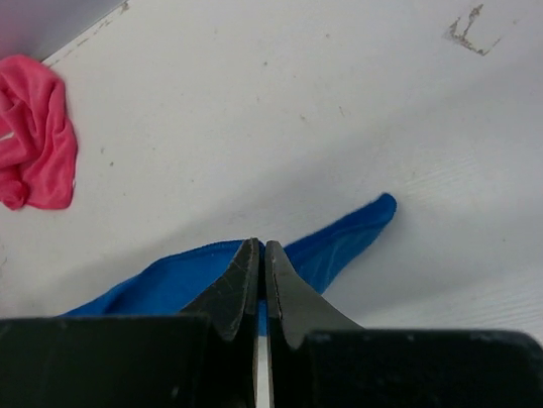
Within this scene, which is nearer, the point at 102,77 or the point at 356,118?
the point at 356,118

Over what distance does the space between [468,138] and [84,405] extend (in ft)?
1.310

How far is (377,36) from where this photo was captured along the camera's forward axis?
0.405m

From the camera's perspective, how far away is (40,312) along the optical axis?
56.8 cm

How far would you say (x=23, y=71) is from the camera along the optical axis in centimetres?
58.4

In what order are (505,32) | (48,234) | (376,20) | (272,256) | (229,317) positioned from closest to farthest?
(229,317)
(272,256)
(505,32)
(376,20)
(48,234)

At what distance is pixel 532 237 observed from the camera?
346mm

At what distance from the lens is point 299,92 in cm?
43.4

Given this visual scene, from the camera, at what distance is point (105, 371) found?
0.031m

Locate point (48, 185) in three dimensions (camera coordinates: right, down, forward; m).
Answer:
(-0.321, -0.027, 0.564)

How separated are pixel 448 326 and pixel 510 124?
0.192m

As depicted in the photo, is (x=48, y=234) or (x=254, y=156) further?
(x=48, y=234)

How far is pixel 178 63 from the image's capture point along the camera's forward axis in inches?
19.63

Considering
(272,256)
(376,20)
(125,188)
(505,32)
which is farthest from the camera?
(125,188)

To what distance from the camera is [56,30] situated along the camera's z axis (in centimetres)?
58.5

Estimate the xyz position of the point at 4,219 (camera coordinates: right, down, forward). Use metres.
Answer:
(-0.418, 0.024, 0.610)

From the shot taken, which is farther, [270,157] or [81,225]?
[81,225]

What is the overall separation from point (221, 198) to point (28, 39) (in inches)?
16.38

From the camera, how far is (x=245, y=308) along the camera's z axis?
0.086m

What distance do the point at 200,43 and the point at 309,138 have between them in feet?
0.626

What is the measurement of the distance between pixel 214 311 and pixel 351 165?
0.344 metres

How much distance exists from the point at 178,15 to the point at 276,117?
20.0 centimetres

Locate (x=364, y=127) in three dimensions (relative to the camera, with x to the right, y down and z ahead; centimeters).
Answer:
(9.5, -7.8, 40.5)
